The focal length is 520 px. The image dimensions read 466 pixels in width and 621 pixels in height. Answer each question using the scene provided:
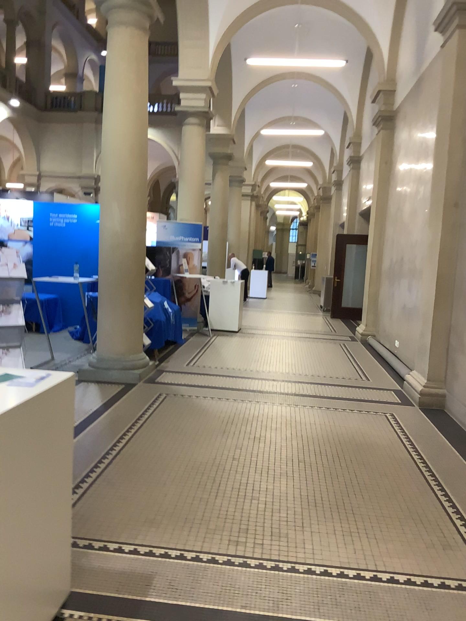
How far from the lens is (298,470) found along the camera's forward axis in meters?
3.67

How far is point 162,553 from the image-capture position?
2.58 meters

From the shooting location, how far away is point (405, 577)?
2504mm

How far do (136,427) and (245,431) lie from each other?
0.92 m

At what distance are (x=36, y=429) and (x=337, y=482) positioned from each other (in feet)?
7.60

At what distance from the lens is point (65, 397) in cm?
202

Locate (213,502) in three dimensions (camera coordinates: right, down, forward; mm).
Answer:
(-112, 1208, 3152)

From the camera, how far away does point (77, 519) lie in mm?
2824

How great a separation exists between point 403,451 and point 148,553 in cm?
233

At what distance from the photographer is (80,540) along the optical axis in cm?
262

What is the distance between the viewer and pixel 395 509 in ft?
10.4

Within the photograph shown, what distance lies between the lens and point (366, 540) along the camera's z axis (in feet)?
9.20

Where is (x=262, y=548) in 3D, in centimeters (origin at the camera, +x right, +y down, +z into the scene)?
(16, 127, 269)

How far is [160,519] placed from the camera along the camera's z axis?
9.54 ft

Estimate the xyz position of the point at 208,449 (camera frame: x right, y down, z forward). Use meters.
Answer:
(-0.18, 1.12, 4.01)
